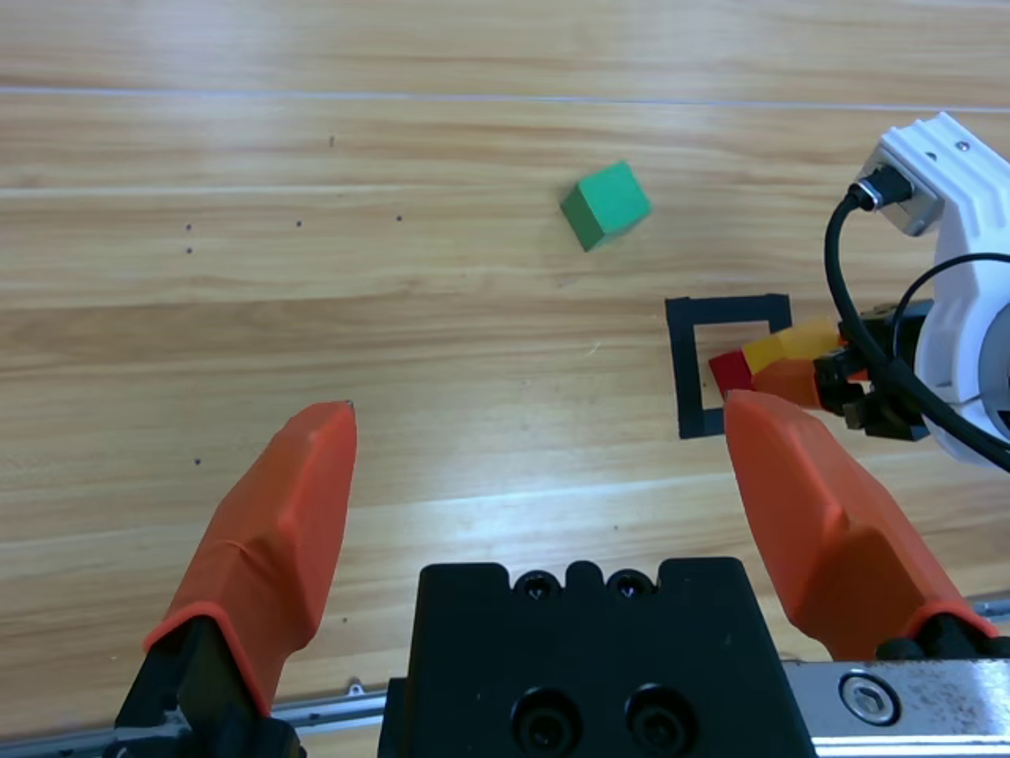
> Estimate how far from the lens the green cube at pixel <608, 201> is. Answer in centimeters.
It's about 41.4 centimeters away.
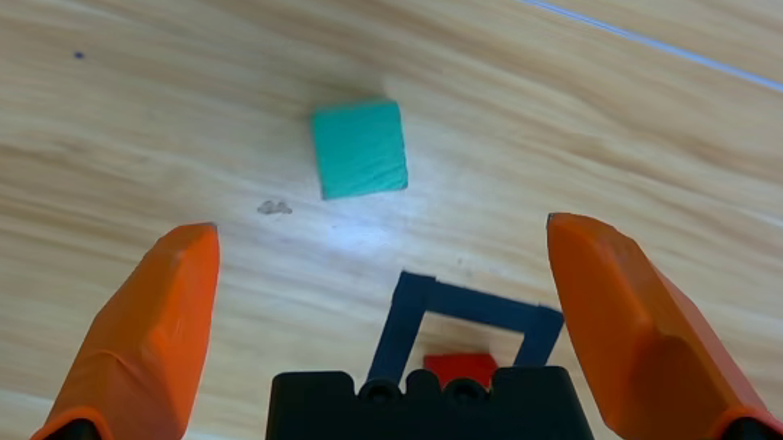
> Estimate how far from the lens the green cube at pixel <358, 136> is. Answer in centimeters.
It's about 25.5 centimeters away.
